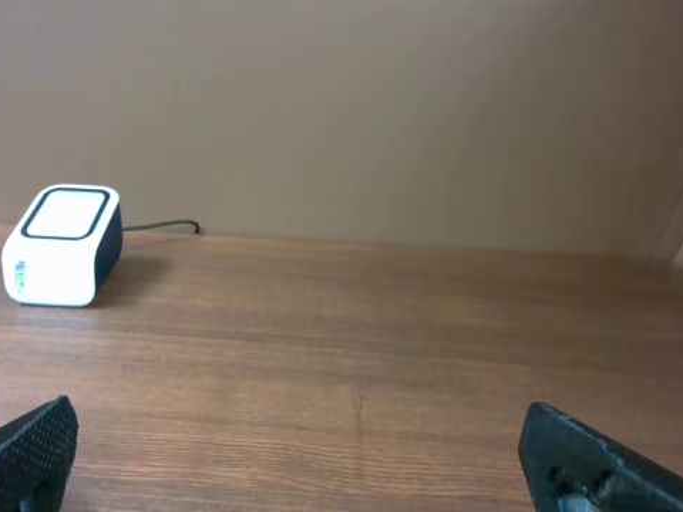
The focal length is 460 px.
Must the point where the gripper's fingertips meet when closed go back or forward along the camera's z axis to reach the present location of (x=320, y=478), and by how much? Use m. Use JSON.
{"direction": "forward", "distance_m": 0.203}

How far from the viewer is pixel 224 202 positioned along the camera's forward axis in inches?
23.83

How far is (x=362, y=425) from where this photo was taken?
1.124ft

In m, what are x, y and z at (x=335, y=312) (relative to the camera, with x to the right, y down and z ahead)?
(-0.008, 0.058, 0.478)

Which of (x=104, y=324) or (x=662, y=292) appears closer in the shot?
(x=104, y=324)

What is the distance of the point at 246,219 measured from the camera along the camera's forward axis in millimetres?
620

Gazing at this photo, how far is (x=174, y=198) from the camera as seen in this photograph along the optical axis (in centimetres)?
59.7

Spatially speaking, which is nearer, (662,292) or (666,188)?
(662,292)

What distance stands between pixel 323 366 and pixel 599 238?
1.570 feet

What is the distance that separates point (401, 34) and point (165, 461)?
1.613 ft

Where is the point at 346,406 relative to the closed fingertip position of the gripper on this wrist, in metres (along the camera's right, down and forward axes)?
(0.012, 0.082, 0.264)

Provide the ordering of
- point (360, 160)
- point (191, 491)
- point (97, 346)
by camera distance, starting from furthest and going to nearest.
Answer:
point (360, 160), point (97, 346), point (191, 491)

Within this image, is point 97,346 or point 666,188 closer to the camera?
point 97,346

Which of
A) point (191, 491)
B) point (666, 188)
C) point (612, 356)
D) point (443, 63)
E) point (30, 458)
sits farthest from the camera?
point (666, 188)

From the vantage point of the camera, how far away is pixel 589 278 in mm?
615

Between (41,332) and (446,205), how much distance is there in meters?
0.494

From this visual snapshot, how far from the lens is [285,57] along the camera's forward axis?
1.745ft

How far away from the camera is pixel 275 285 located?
1.697 feet

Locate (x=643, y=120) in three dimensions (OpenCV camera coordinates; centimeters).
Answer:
(37.2, -16.8, 60.2)

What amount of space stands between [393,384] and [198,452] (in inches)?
6.48

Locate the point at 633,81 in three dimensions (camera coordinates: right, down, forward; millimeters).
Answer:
(347, -208, 580)

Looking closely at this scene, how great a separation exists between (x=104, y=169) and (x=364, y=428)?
464mm

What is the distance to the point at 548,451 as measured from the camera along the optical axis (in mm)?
89

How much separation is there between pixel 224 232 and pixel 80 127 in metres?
0.222

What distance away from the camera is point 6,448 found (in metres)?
0.068

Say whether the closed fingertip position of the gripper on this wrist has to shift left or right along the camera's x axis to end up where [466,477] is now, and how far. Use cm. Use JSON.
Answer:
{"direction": "right", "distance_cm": 9.1}

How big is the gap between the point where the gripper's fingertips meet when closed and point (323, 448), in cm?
24.5
